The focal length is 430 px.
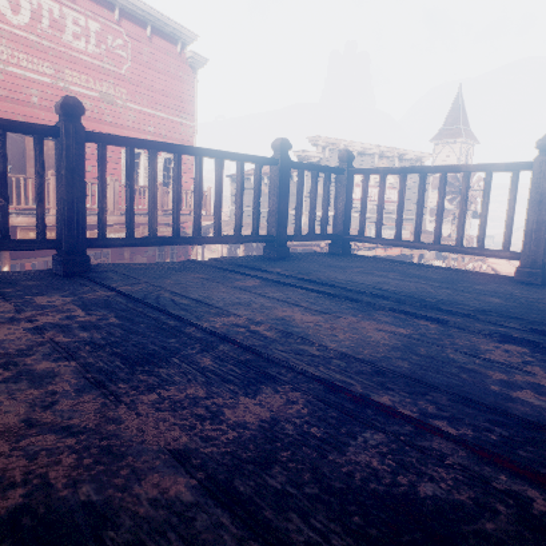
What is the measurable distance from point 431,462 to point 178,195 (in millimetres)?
2771

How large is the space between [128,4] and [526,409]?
61.9 feet

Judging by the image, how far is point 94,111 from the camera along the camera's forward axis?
15.1 m

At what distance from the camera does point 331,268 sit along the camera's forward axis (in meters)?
3.55

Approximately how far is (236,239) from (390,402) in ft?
8.90

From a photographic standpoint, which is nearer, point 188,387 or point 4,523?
point 4,523

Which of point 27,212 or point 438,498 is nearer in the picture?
point 438,498

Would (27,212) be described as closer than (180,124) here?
Yes

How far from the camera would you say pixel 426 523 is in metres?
0.73

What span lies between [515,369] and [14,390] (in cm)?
154

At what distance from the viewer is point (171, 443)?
901 mm

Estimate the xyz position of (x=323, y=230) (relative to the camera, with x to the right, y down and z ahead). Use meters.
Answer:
(0.53, -0.46, 4.54)

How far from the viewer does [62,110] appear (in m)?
2.59

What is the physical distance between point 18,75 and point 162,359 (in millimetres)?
14747

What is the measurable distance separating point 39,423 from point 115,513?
14.2 inches

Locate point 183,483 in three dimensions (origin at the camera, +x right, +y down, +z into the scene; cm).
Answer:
(-16, 38, 78)

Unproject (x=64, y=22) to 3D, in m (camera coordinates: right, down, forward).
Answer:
(-6.89, -8.30, 13.66)

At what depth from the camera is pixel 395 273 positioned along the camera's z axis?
3.51 metres

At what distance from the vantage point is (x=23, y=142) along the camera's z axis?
499 inches

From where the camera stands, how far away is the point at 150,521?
26.6 inches

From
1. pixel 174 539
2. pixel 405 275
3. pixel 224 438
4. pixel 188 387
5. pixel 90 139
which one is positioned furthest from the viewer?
pixel 405 275

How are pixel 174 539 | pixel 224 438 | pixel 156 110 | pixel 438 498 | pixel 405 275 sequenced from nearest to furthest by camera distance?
pixel 174 539 < pixel 438 498 < pixel 224 438 < pixel 405 275 < pixel 156 110

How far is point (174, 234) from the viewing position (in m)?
3.33
